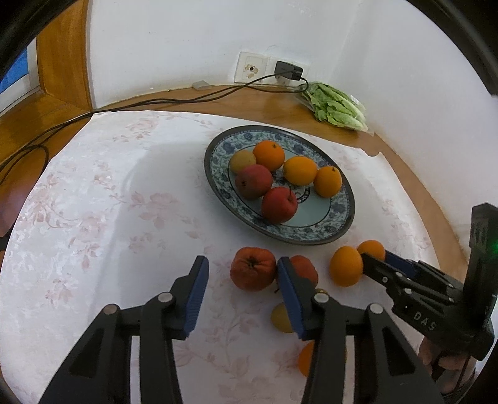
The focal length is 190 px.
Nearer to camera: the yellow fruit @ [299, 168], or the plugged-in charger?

yellow fruit

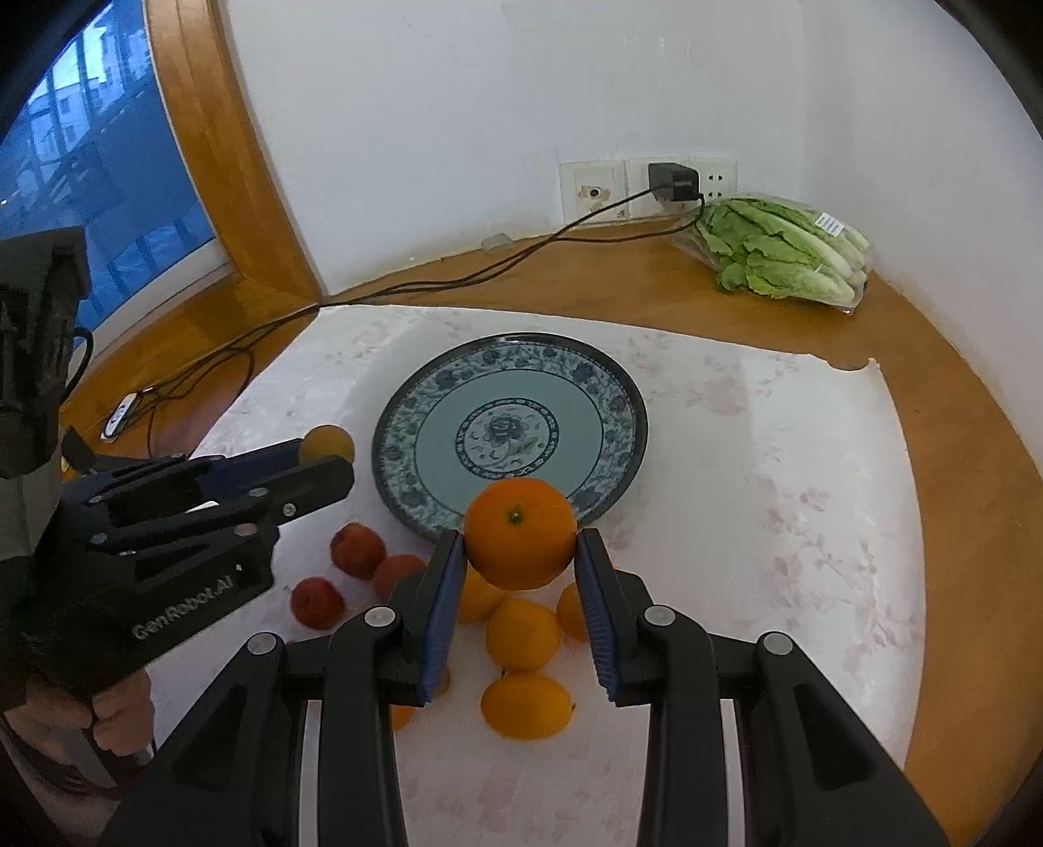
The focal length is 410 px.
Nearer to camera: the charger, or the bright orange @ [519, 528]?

bright orange

